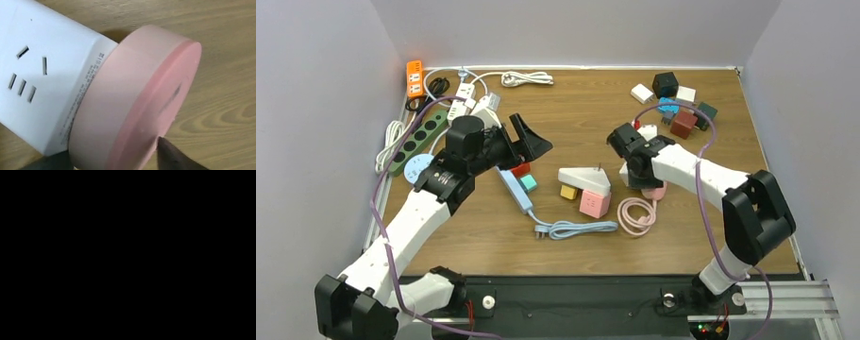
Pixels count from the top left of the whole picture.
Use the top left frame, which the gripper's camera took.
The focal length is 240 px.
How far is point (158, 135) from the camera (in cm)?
14.0
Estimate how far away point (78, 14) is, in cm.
16.1
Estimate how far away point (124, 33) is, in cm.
17.4
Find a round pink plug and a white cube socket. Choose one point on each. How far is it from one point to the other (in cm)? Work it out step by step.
Round pink plug: at (135, 100), depth ≈ 9.6 cm
White cube socket: at (32, 64), depth ≈ 10.2 cm
Difference across the image ≈ 4.6 cm
Depth difference = 10.2 - 9.6 = 0.6 cm
Distance = √(difference across the image² + depth difference²) = √(4.6² + 0.6²) = 4.6 cm
